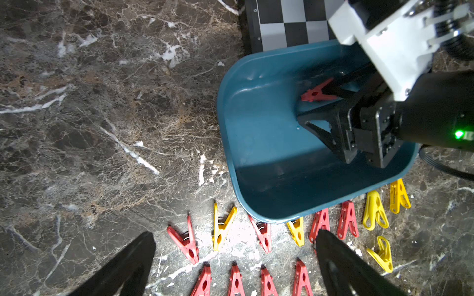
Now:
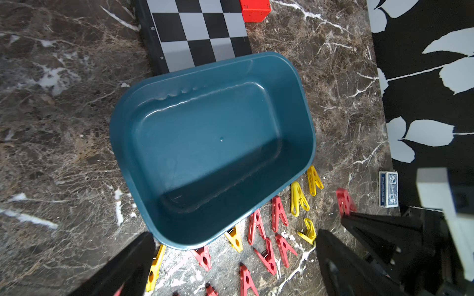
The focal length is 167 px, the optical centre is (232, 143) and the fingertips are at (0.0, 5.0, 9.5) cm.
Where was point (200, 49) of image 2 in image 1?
[294, 32]
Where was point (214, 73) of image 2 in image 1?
[306, 56]
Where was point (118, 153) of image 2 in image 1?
[221, 118]
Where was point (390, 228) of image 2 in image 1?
out of view
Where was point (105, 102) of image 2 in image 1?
[204, 77]
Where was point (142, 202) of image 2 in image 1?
[233, 167]
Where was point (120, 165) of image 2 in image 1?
[213, 132]
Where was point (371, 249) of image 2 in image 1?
out of view
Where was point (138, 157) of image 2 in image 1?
[223, 129]
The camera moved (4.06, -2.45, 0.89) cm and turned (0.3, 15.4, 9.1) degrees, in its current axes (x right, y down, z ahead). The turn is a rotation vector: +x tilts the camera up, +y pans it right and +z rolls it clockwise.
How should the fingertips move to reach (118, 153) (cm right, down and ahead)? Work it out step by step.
In image 1: (221, 118)
Lens distortion: small
With the camera's turn undone = (221, 118) rotated by (-0.3, -15.4, -9.1) degrees = (170, 123)
Parallax in x = 170 − 118 = 52 px
Pixels from centre = 170 − 232 = -62 px
Depth = (focal length × move right − pixels from centre × move ahead) / parallax = (167 × 4.06 − (-62) × 0.89) / 52 = (678.02 − (-55.18)) / 52 = 733.2 / 52 = 14.1 cm
Right of the camera = (x − centre x) × depth / focal length = (118 − 232) × 14.1 / 167 = -9.6 cm
Down from the camera = (y − centre y) × depth / focal length = (153 − 143) × 14.1 / 167 = 0.8 cm
From the fingertips = (right, down, depth) − fingertips = (-9.6, 0.8, 14.1) − (0.0, 5.0, 9.5) = (-9.6, -4.2, 4.6) cm
Is that point where the fingertips would close? no
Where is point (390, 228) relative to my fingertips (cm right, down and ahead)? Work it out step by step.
In image 1: out of view, so can't triangulate
Depth by eye ≈ 20.3 cm
Right of the camera ≈ 19.3 cm
Down from the camera ≈ 9.8 cm
From the fingertips = (right, down, depth) − fingertips = (19.3, 9.8, 20.3) − (0.0, 5.0, 9.5) = (19.3, 4.8, 10.8) cm
Is that point where the fingertips would close? no
